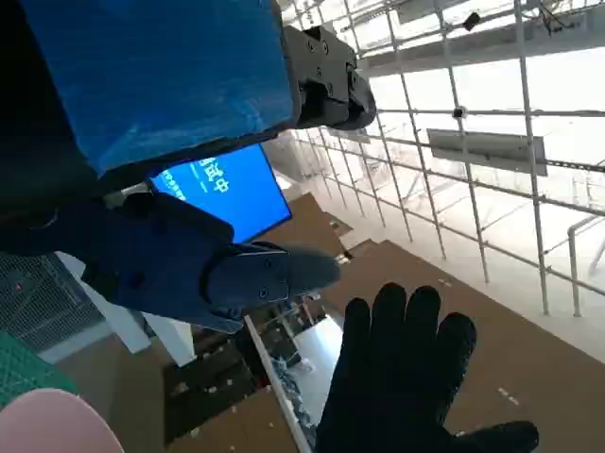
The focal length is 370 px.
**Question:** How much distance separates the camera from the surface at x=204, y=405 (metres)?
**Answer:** 2.862 metres

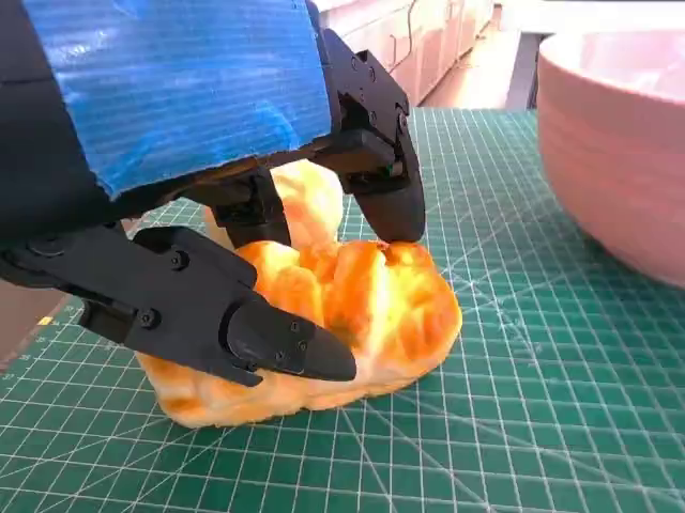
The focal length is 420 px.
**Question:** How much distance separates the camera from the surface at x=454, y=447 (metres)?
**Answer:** 0.135 metres

